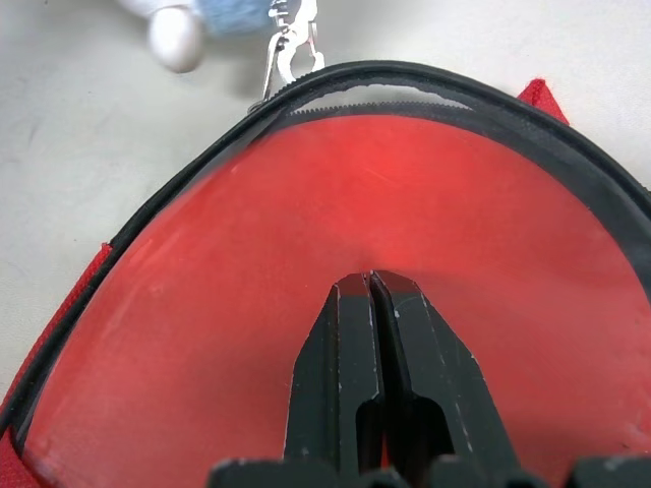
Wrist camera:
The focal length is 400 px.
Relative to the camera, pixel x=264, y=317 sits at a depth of 10.5 cm.
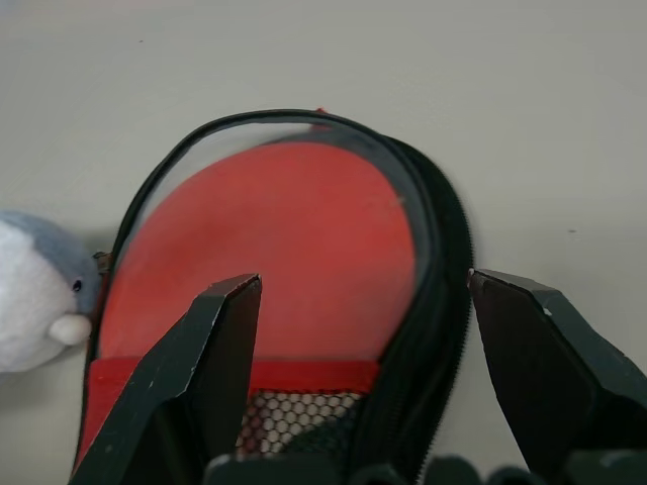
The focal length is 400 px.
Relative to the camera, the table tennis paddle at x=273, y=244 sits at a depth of 17.4 cm.
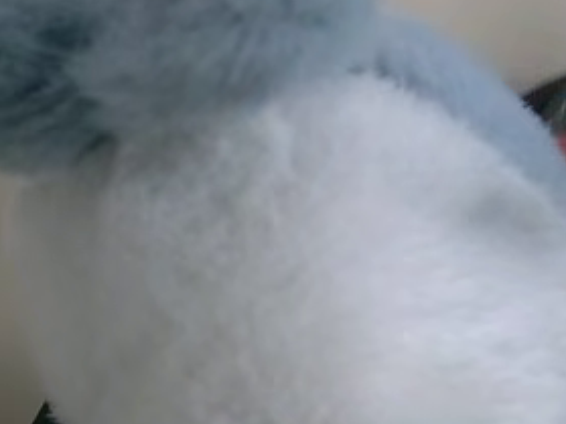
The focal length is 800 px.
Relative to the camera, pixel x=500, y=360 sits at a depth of 6.4 cm.
